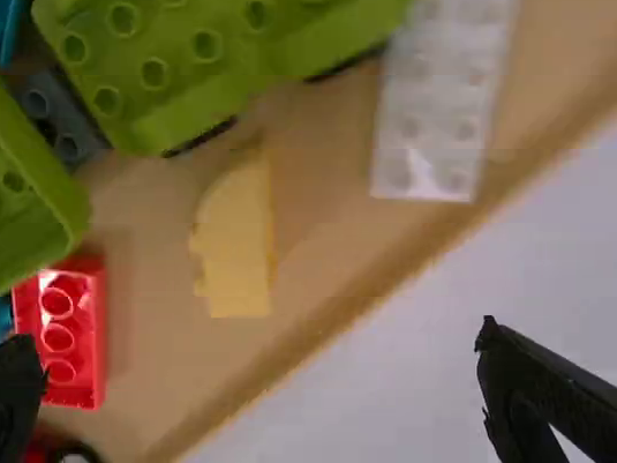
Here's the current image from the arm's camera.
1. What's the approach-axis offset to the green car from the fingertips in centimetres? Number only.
6.1
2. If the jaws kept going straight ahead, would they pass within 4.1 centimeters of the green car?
No
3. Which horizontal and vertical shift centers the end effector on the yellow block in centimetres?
0.6 to the left, then 0.0 up
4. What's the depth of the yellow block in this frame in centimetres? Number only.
13.6
